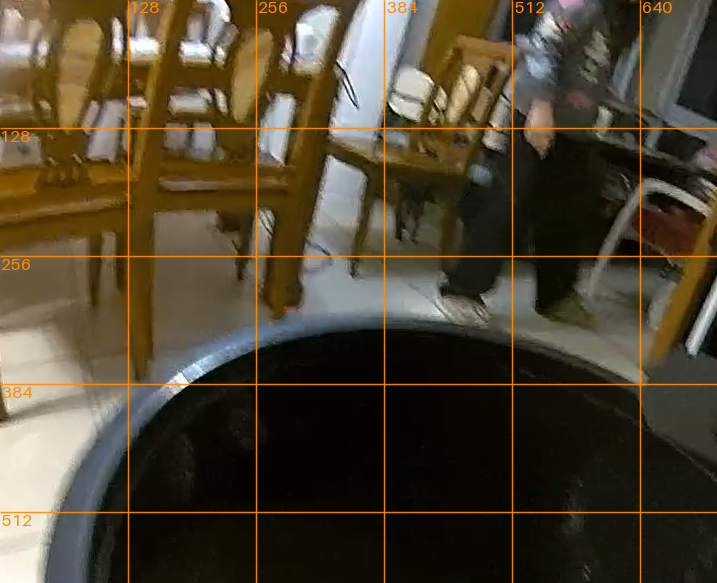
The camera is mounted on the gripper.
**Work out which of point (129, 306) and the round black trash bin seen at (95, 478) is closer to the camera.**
The round black trash bin seen at (95, 478)

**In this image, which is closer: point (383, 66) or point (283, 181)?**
Point (283, 181)

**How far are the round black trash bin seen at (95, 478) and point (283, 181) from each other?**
About 1.62 m

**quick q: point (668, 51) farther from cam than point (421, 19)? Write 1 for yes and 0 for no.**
1

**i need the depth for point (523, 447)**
About 0.30 m

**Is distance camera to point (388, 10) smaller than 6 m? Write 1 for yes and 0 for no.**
1

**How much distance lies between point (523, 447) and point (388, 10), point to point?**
About 3.34 m

